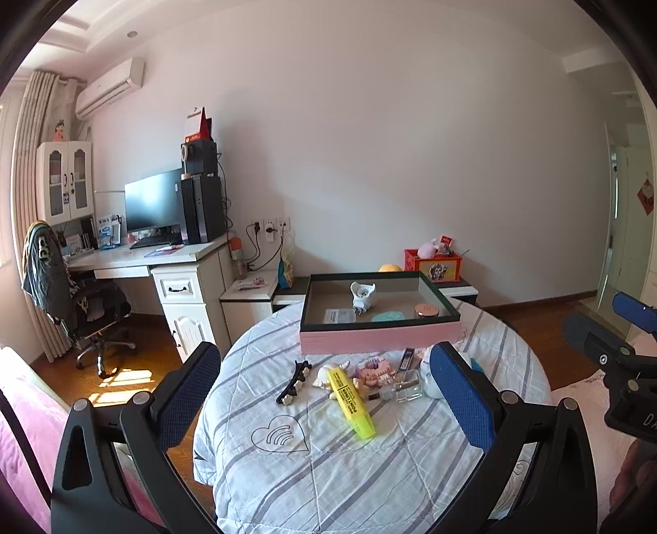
Query: Is the distance from the camera to the spot at (114, 302) greater than the distance to the black hair clip near (294, 382)?
[A] Yes [B] No
Result: [A]
Query: Tell me whether the white desk near (164, 263) is closer to the camera than the pink block toy near (372, 370).
[A] Yes [B] No
Result: [B]
Query: Next: depth of the white plug adapter near (364, 294) minus depth of the yellow highlighter near (351, 401).
[A] 10.7in [B] 6.0in
Result: [A]
Query: ok so the pink tray near (378, 341) and the striped white cloth near (329, 464), which one is further away from the camera in this shot
[A] the striped white cloth [B] the pink tray
Result: [B]
Query: Farther one, the spot at (475, 415) or the spot at (397, 87)?
[A] the spot at (397, 87) [B] the spot at (475, 415)
Result: [A]
Query: quick q: the spot at (242, 97) under 36in from the cam?
[A] Yes [B] No
Result: [B]
Query: Work out how far the spot at (404, 296) is from the camera's viewpoint.
[A] 23.0in [B] 10.5in [C] 4.8in
Result: [A]
